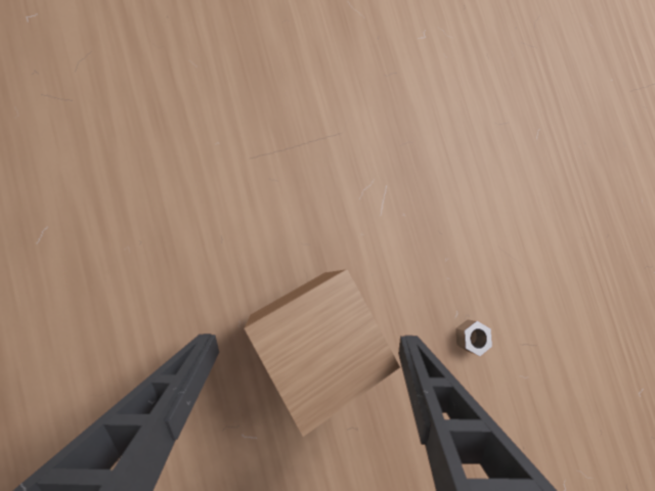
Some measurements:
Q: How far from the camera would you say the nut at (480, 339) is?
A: 13.3 centimetres.
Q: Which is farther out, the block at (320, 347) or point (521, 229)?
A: Point (521, 229).
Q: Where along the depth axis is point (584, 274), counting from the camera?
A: 15.3 centimetres.
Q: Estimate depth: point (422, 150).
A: 14.1 centimetres.
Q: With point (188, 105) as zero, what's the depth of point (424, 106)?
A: 2.4 centimetres.
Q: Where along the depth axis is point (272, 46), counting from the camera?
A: 13.1 centimetres.
